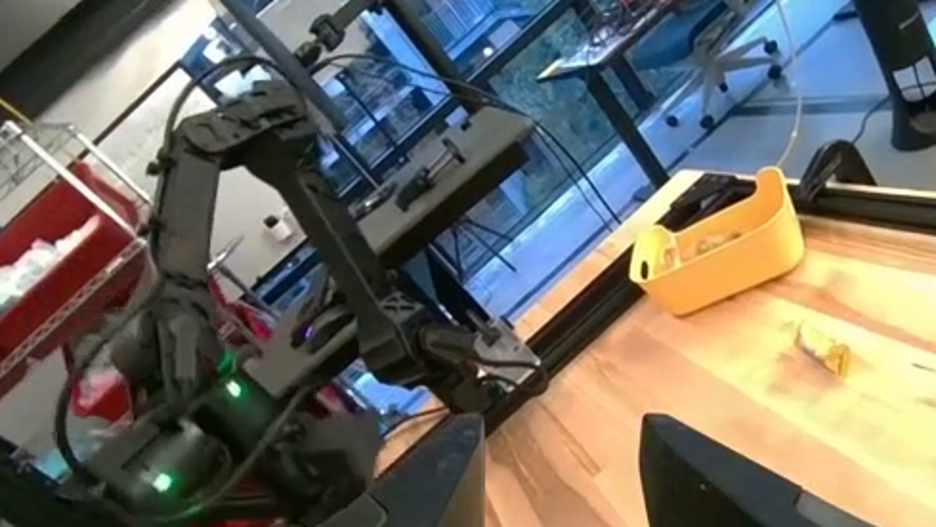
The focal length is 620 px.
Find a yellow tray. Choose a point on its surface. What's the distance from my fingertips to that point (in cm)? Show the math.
Where the fingertips would meet: at (574, 440), depth ≈ 10.9 cm
Yellow tray: at (688, 274), depth ≈ 56.1 cm
Forward = object depth - fingertip depth = 56.1 - 10.9 = 45.2 cm
Right of the fingertips ≈ 14.7 cm
Down from the fingertips ≈ -7.3 cm
Total distance = sqrt(forward^2 + right^2 + down^2) = sqrt(45.2^2 + 14.7^2 + (-7.3)^2) = 48.1 cm
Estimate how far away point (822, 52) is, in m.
3.008
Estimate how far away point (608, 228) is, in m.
3.050
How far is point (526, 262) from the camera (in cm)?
342.4
